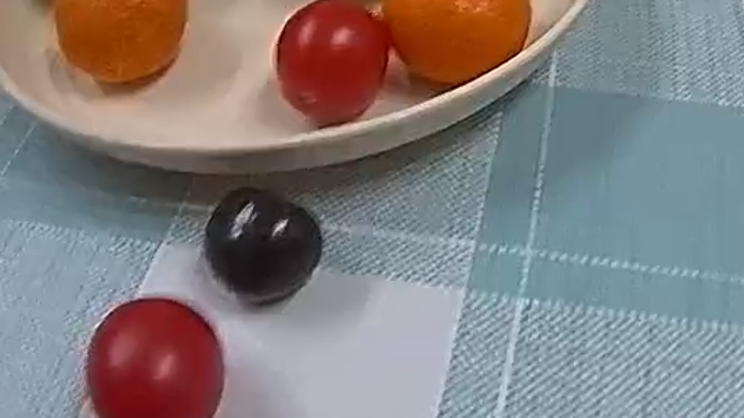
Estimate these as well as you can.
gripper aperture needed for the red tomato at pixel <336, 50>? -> 2.8 cm
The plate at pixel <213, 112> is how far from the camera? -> 23.6 cm
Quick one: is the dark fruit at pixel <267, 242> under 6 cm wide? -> Yes
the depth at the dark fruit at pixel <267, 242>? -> 18.1 cm
